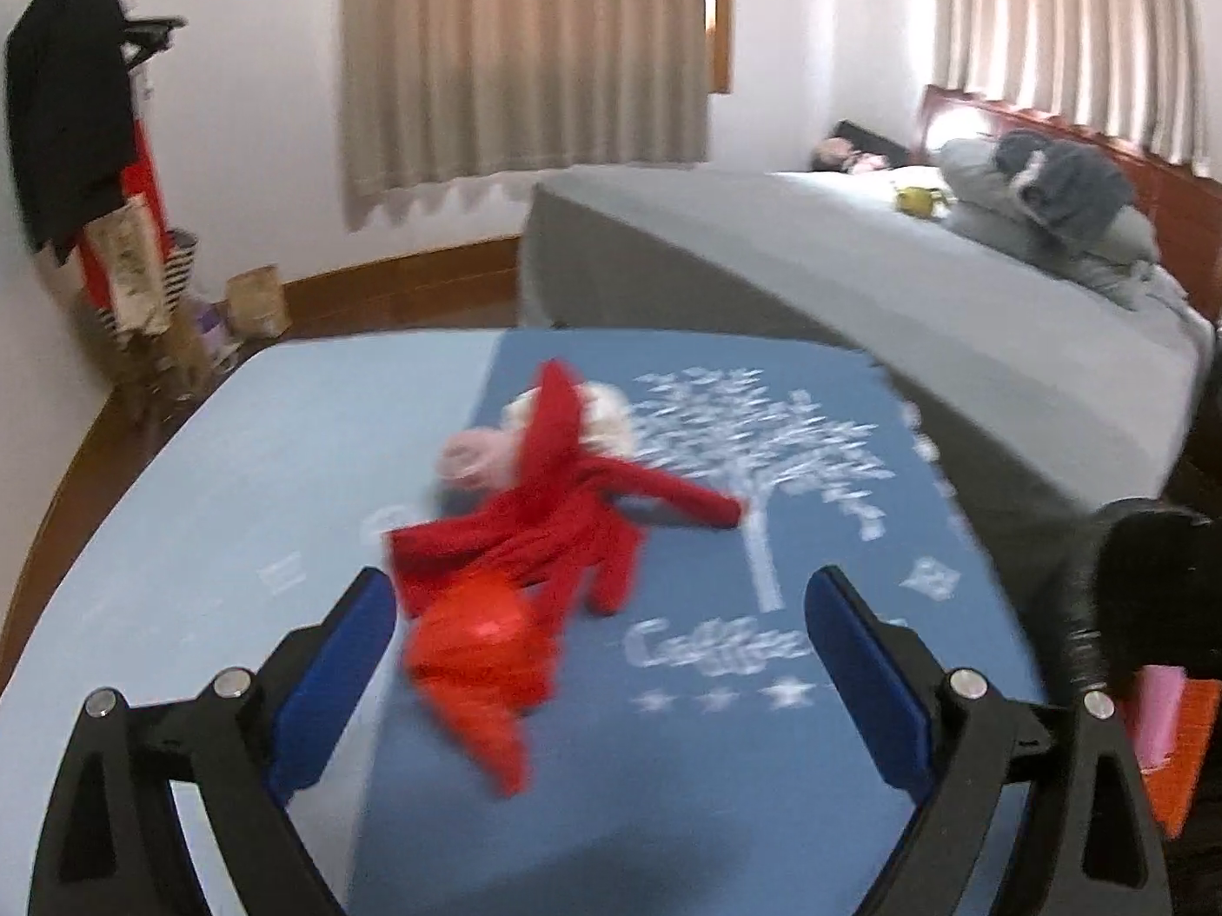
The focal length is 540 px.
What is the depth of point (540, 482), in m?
0.254
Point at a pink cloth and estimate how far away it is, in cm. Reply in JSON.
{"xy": [474, 460], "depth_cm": 25.8}
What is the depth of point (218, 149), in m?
1.379
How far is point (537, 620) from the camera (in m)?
0.218
